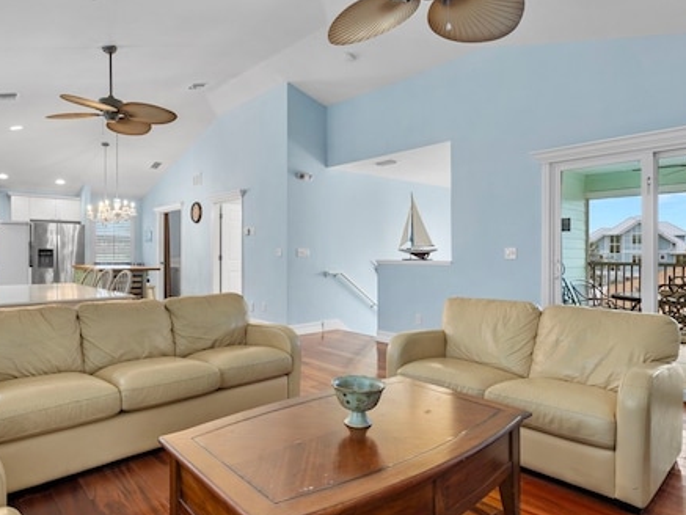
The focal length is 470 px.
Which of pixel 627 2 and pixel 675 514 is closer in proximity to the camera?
pixel 675 514

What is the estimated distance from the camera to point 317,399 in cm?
212

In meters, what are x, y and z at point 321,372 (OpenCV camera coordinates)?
(-0.22, 1.11, 4.43)

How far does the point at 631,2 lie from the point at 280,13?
115 inches

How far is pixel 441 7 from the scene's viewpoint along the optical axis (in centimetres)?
229

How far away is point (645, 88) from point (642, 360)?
103 inches

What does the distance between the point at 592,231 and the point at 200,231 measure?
240 inches

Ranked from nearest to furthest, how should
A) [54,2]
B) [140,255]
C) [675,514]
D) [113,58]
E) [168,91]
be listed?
[675,514], [54,2], [113,58], [168,91], [140,255]

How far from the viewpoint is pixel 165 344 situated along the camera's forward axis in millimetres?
2989

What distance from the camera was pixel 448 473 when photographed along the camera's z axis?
5.17 feet

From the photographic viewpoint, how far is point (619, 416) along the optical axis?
7.10 feet

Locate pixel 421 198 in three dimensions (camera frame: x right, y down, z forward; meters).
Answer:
(1.39, -1.06, 8.62)

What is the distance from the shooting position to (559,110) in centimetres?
457

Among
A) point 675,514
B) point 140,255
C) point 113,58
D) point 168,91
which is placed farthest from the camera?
point 140,255

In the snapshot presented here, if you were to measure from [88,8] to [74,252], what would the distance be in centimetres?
702

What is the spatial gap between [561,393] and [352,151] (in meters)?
4.66

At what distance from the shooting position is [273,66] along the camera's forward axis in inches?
236

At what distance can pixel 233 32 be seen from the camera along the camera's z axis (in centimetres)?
475

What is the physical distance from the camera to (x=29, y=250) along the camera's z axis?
8780 mm

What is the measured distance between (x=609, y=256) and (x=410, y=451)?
12.0 feet

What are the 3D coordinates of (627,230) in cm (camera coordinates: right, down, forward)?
(246, -23, 431)

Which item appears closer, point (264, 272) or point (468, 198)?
point (468, 198)

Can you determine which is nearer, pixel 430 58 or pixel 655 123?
pixel 655 123
